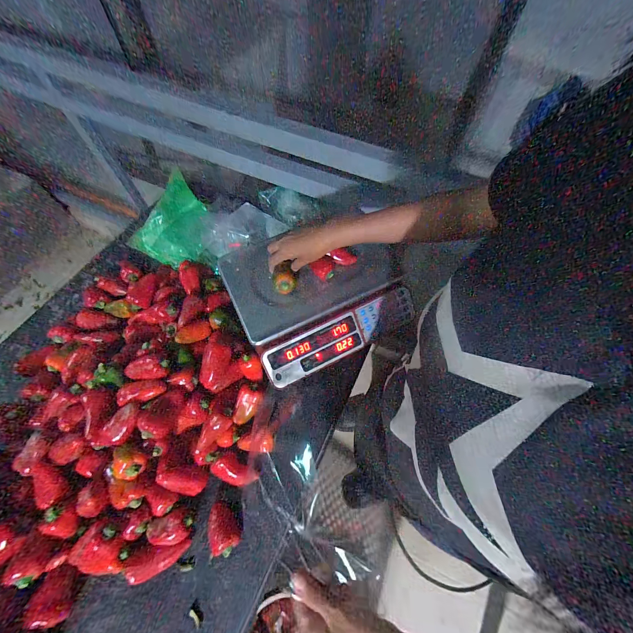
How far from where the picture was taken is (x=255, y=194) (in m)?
0.775

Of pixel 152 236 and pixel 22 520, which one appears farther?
pixel 152 236

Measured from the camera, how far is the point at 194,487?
47.5cm

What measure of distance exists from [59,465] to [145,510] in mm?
162

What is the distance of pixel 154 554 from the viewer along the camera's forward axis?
446mm

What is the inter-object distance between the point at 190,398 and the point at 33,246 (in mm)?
1567

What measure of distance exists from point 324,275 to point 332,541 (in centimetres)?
48.4

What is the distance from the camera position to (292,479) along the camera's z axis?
1.718 ft

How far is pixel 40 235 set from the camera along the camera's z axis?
1397 millimetres

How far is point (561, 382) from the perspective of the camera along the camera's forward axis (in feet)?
0.595

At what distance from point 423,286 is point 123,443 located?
24.28 inches

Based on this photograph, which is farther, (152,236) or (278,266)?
(152,236)

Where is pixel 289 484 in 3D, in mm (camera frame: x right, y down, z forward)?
(-50, 309, 519)

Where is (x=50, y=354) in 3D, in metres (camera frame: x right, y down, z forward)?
(-0.545, 0.078, 0.578)

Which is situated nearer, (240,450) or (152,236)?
(240,450)

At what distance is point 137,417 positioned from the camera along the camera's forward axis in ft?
1.545

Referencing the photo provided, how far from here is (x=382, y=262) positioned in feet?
1.943

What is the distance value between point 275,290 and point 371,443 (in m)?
0.356

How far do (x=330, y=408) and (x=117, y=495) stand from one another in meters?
0.380

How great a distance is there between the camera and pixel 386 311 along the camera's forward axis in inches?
23.95

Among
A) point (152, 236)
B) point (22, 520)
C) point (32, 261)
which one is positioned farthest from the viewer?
point (32, 261)

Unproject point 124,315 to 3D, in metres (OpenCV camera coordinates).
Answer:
(-0.432, -0.002, 0.634)

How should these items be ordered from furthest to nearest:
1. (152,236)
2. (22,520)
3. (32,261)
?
(32,261)
(152,236)
(22,520)
